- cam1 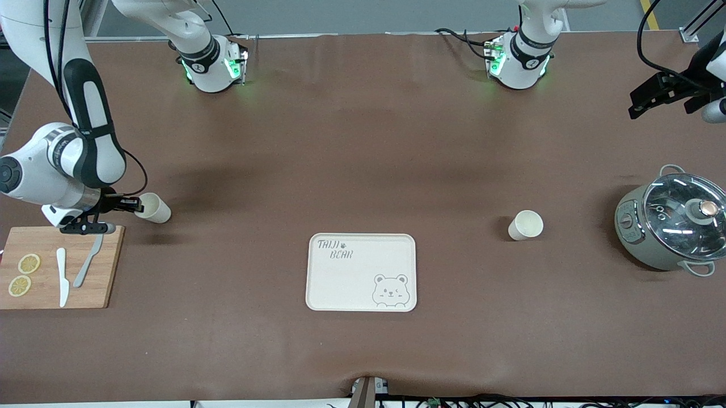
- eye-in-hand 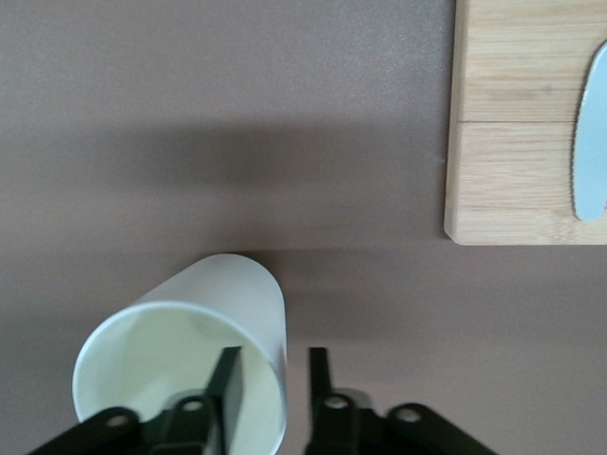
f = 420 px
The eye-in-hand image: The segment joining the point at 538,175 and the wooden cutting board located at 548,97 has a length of 3.2 cm.
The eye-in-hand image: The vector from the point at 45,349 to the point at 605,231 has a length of 29.4 cm.
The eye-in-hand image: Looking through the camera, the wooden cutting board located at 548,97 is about 17.0 cm away.
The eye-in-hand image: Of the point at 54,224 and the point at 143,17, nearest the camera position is the point at 143,17.
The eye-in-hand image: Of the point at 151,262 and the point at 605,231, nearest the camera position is the point at 605,231.
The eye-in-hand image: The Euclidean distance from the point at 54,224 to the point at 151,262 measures 5.4 cm.
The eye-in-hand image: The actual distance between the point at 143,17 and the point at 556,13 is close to 17.3 cm.
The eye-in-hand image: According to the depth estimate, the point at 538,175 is 17.9 cm from the camera.
